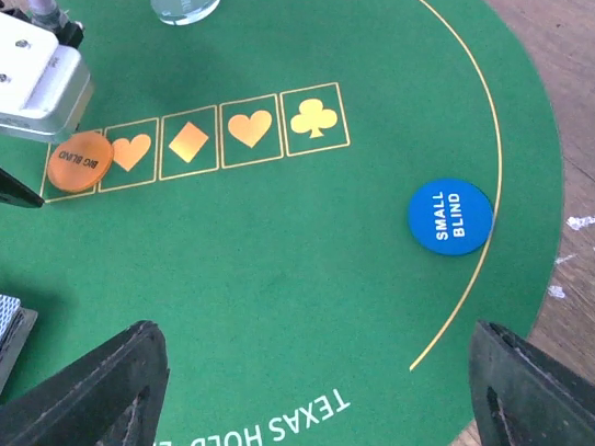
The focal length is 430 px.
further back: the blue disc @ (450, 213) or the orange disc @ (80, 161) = orange disc
